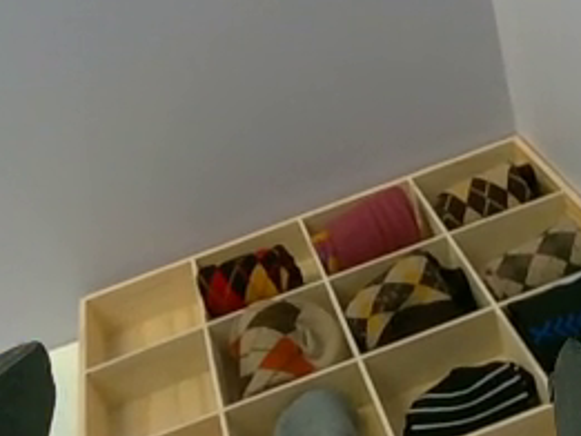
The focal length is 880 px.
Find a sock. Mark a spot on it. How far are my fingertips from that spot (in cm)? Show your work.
Where the fingertips would meet: pixel (298, 369), depth: about 14.9 cm
Sock: pixel (477, 397), depth: about 60.2 cm
Forward = object depth - fingertip depth = 60.2 - 14.9 = 45.3 cm
Right of the fingertips: about 10.7 cm
Down from the fingertips: about 7.5 cm
Total distance = sqrt(forward^2 + right^2 + down^2) = sqrt(45.3^2 + 10.7^2 + 7.5^2) = 47.1 cm
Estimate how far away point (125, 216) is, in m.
0.803
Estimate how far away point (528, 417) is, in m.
0.561
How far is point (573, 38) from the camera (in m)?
0.633
